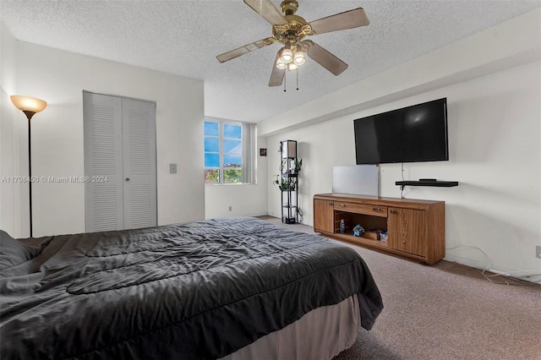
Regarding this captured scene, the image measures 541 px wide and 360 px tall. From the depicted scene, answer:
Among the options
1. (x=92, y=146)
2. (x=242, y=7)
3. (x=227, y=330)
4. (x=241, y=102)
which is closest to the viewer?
(x=227, y=330)

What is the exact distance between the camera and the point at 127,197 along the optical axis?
317 cm

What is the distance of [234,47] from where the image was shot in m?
2.66

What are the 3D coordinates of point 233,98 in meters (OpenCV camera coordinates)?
(-0.67, -1.49, 4.34)

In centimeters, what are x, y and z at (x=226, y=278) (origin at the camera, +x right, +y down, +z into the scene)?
(-20, 46, 110)

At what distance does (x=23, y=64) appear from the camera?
8.56 ft

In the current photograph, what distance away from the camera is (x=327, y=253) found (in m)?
1.45

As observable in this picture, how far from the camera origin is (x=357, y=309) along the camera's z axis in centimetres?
150

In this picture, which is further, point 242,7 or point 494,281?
point 494,281

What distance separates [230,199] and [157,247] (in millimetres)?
4280

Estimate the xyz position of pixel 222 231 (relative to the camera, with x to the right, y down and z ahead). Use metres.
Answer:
(-0.40, 0.43, 1.97)

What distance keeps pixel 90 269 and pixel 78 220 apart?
2172 mm

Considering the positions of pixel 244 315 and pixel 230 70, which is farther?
pixel 230 70

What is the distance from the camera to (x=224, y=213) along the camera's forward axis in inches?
227

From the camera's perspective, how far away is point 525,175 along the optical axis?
95.4 inches

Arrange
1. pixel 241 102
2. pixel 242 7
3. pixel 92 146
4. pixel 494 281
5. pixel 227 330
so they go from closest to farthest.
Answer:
pixel 227 330 → pixel 242 7 → pixel 494 281 → pixel 92 146 → pixel 241 102

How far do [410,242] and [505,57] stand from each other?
2141mm

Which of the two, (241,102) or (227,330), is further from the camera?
(241,102)

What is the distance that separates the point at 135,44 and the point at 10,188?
193 centimetres

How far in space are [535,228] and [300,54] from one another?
288 centimetres

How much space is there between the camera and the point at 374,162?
12.1ft

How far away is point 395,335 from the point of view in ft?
5.43

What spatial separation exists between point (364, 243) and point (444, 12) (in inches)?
111
